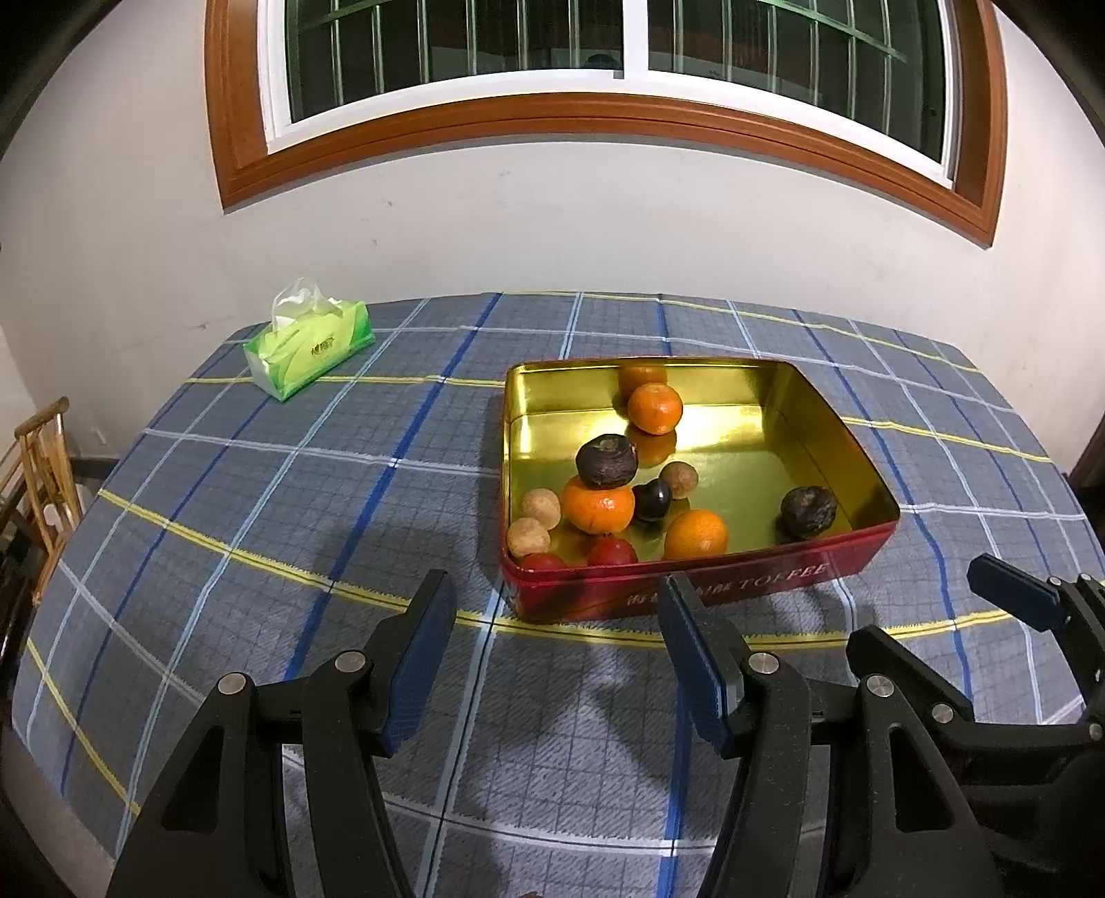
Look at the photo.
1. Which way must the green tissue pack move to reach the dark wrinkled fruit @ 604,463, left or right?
right
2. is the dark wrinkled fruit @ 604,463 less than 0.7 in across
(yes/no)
No.
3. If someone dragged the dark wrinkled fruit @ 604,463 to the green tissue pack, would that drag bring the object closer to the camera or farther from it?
farther
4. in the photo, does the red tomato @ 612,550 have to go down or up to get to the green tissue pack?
up
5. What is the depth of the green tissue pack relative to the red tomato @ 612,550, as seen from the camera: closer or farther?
farther
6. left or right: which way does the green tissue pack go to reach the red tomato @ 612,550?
right
